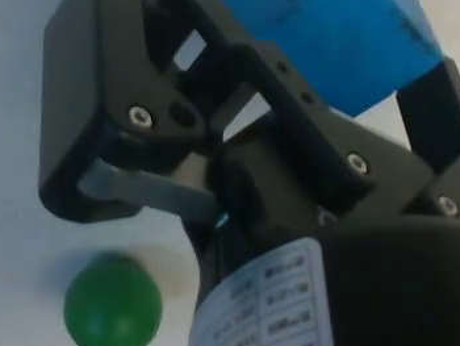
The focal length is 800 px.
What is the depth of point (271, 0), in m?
0.23
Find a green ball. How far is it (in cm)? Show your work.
Position in the image: (112, 303)
Endpoints: (77, 345), (148, 274)
Size in pixels = √((148 − 77)² + (345 − 274)²) = 100 px
True size ≈ 4.2 cm
Distance from the camera = focal length × true size ÷ size in pixels = 800 × 4.2 ÷ 100 = 33.6 cm
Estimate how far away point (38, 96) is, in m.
0.30
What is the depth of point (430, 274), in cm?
11.1
